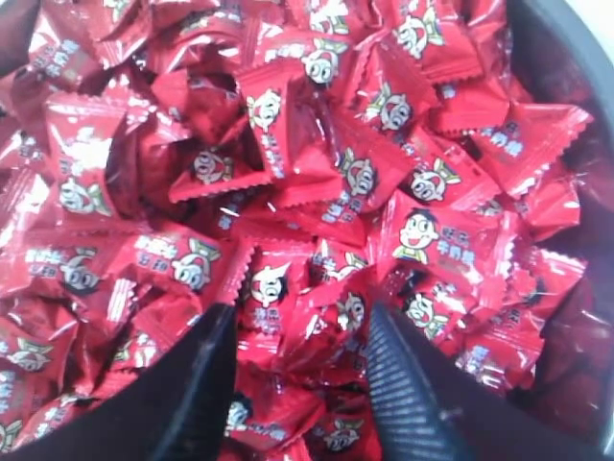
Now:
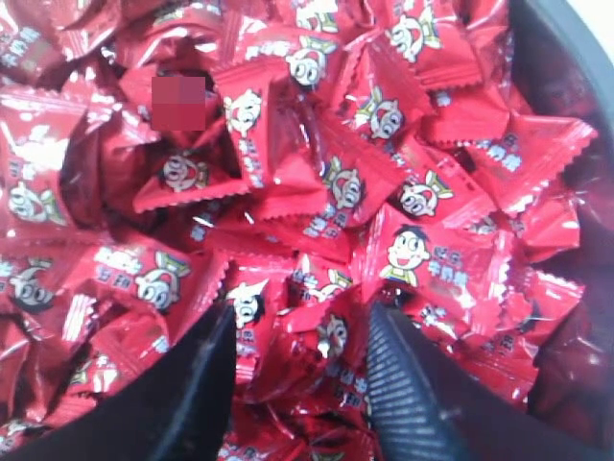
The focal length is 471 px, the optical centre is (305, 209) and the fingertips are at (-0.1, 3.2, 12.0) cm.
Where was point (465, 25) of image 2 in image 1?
[466, 22]
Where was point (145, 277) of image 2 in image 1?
[180, 261]
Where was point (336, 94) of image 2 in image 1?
[348, 90]
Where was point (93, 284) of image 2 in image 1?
[134, 268]
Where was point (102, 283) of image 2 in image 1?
[142, 267]
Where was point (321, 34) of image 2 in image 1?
[333, 35]
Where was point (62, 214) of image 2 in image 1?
[107, 206]
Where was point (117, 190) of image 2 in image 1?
[153, 184]
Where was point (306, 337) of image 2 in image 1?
[326, 311]
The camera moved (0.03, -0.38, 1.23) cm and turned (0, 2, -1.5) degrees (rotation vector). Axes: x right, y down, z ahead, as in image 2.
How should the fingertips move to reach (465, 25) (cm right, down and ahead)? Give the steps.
Match in image 1: (466, 22)
Lens distortion: small, but the shift is too small to rely on once the turn is undone
Depth by eye ~ 12.9 cm
Right of the camera = (x - centre x) * depth / focal length = (465 - 305) * 12.9 / 471 = 4.4 cm
Down from the camera = (y - centre y) * depth / focal length = (25 - 209) * 12.9 / 471 = -5.0 cm
Offset = (right, down, depth) - fingertips = (4.4, -5.0, 12.9) - (-0.1, 3.2, 12.0) = (4.5, -8.2, 0.9) cm
Between the fingers? no
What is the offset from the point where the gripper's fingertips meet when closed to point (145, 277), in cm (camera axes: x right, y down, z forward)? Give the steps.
Match in image 1: (180, 261)
Lens distortion: small
Corrected for the turn = (180, 261) rotated by (0, -2, 1.5) degrees = (161, 258)
Parallax in y = 258 - 277 = -19 px
Pixels from centre = 258 - 209 = 49 px
Depth = (focal length * move down - pixels from centre * move ahead) / parallax = (471 * (-0.38) - 49 * 1.23) / (-19) = (-178.98 - 60.27) / (-19) = -239.25 / (-19) = 12.6 cm
Right of the camera = (x - centre x) * depth / focal length = (145 - 305) * 12.6 / 471 = -4.3 cm
Down from the camera = (y - centre y) * depth / focal length = (277 - 209) * 12.6 / 471 = 1.8 cm
Offset = (right, down, depth) - fingertips = (-4.3, 1.8, 12.6) - (-0.1, 3.2, 12.0) = (-4.2, -1.4, 0.6) cm
Between the fingers? maybe
